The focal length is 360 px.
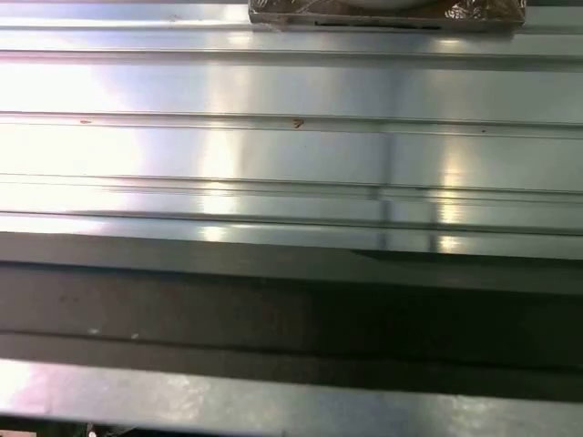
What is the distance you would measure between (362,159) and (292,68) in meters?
0.070

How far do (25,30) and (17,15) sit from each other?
0.036 feet

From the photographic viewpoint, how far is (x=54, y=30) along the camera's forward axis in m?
0.221

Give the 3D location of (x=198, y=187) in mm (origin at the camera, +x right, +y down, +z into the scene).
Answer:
(-58, -23, 229)

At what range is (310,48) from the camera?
218 millimetres

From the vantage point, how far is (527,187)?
216 millimetres

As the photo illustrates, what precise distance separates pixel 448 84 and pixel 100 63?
213mm

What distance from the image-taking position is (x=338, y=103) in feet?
0.721

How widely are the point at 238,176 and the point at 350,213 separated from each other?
7.3 cm

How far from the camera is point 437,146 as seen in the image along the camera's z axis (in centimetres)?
21.9

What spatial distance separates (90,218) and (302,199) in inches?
5.39

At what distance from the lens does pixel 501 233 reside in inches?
8.55

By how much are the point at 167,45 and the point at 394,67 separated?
0.139m

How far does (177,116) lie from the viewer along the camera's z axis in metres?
0.224

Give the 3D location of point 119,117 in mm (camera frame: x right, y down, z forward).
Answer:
(-107, -67, 226)

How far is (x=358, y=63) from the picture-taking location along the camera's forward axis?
21.9 cm

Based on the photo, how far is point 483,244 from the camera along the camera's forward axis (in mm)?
218

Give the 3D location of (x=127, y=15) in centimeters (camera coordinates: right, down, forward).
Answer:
(-9.8, -12.7, 21.6)
